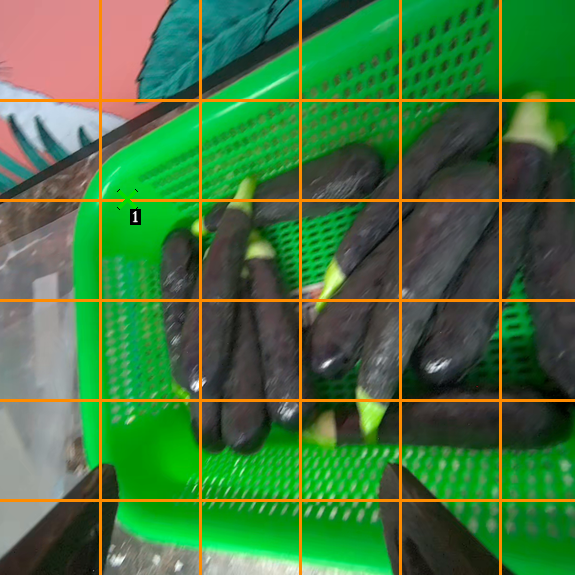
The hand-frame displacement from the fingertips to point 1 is 10.2 cm left, 3.4 cm up and 21.6 cm forward.
